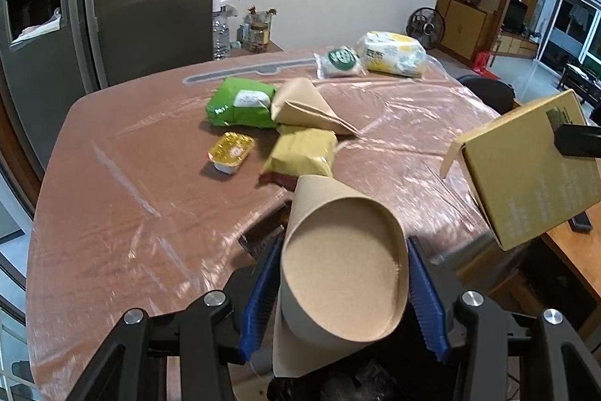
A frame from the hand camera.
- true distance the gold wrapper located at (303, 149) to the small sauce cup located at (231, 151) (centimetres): 7.0
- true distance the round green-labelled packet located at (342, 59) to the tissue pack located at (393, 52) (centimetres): 10.5
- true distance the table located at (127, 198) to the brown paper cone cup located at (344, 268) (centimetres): 24.0
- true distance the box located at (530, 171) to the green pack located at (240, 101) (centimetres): 27.0
